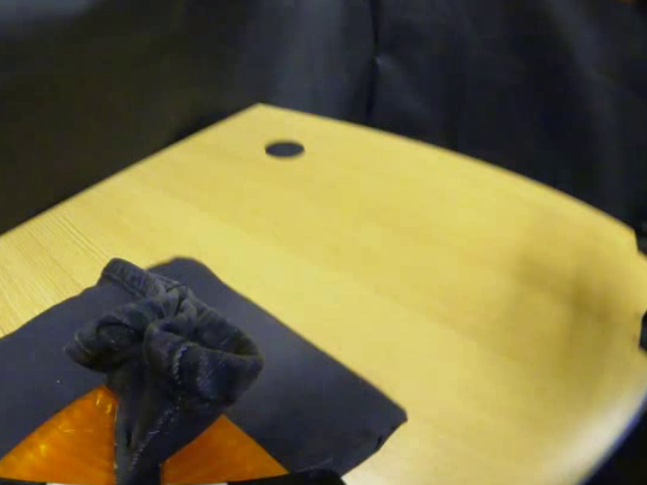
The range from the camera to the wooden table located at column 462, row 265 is 14 inches.
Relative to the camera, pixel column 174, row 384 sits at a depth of 4 inches.
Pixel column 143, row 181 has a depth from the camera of 15 inches.
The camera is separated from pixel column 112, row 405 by 4 inches.
